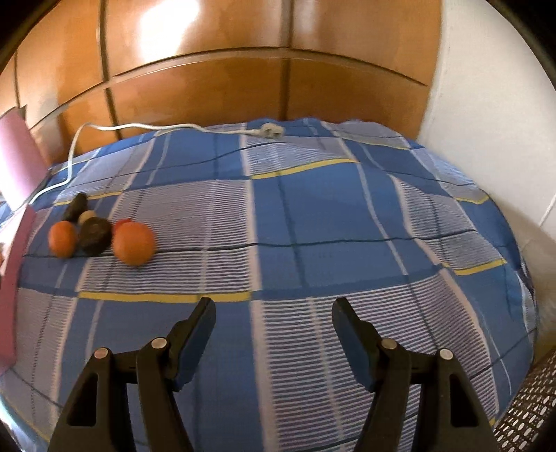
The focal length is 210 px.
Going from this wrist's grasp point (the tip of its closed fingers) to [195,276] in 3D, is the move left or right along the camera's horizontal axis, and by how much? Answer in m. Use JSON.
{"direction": "left", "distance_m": 0.061}

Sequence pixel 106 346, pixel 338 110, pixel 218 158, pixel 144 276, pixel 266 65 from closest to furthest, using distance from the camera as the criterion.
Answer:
pixel 106 346 → pixel 144 276 → pixel 218 158 → pixel 266 65 → pixel 338 110

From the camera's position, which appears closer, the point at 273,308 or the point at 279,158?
the point at 273,308

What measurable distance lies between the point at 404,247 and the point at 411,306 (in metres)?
0.065

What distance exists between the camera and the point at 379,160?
1.001 feet

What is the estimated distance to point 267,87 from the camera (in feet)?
1.138

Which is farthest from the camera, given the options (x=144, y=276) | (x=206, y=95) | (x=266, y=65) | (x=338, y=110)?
(x=338, y=110)

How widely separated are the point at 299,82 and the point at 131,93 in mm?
356

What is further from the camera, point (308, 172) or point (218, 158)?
point (218, 158)

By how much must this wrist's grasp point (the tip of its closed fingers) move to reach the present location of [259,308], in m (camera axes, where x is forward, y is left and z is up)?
(0.011, 0.010, -0.008)

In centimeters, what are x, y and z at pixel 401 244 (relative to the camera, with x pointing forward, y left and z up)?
(18.4, -12.6, -0.2)

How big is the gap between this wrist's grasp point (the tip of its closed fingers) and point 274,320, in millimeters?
16

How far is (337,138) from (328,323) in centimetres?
32.5

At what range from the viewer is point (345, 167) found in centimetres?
22.3

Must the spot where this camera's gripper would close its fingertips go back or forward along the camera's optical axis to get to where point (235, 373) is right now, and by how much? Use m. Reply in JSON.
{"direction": "back", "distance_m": 0.021}

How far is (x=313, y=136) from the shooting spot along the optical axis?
1.119 feet

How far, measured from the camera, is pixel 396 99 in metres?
0.365

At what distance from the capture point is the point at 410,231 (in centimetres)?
19.9

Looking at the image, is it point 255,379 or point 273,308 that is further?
point 273,308

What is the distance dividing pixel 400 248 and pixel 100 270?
0.939 ft

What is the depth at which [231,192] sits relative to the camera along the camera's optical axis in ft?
0.736

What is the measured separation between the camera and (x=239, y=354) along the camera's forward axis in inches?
4.61

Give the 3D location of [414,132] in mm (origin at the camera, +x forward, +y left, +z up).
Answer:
(436, -388, 302)

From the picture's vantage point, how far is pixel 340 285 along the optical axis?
154 mm

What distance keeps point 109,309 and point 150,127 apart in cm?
35.5

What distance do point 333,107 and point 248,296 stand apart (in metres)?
0.439

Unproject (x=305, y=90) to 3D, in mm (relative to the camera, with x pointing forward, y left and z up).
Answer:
(357, -67, 314)
